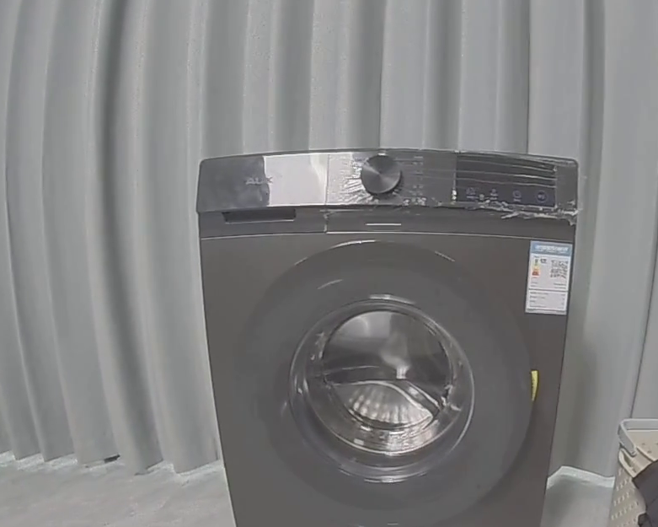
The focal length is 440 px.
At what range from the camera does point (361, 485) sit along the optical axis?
2.158ft

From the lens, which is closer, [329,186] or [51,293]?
[329,186]

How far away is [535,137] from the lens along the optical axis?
1.153 m

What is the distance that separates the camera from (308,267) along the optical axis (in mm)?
663

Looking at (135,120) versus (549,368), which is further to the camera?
(135,120)

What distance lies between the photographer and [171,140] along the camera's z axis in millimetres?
1345

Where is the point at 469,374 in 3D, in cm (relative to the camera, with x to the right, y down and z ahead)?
(21.0, 16.2, 62.4)

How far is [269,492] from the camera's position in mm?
722

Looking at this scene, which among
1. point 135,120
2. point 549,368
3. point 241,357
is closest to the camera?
point 549,368

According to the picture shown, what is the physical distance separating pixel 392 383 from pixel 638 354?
2.689 feet

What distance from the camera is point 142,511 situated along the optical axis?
43.85 inches

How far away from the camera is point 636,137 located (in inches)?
41.79

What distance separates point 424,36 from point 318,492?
1117 mm

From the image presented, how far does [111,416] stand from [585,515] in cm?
147.9

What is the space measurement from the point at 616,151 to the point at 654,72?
25.6cm

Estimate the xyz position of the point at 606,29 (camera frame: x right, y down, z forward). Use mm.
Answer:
(740, -741, 1115)

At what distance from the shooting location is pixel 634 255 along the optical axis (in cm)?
105.5

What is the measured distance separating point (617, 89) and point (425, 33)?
1.808 feet

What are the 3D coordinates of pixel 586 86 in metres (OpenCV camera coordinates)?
(0.645, -0.517, 1.064)

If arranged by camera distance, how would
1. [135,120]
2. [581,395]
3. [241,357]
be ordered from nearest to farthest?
1. [241,357]
2. [581,395]
3. [135,120]

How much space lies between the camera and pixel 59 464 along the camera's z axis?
4.671 ft

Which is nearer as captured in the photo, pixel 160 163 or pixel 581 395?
pixel 581 395

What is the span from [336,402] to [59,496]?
1.128 metres
